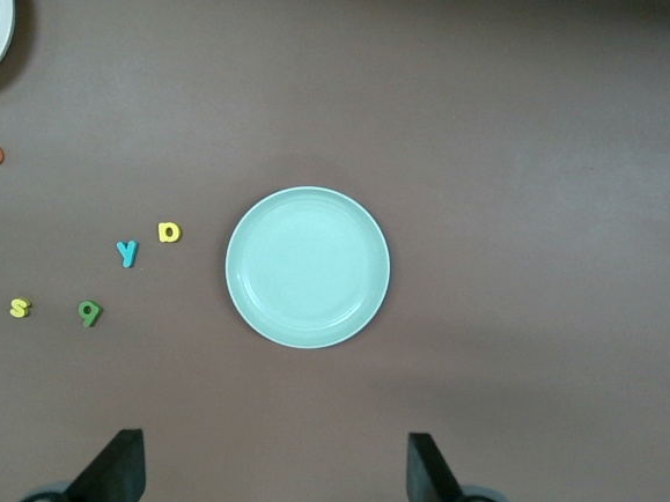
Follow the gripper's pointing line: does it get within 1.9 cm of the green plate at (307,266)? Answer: no
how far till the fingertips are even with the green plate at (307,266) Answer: 40.3 cm
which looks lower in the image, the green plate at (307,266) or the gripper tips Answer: the gripper tips
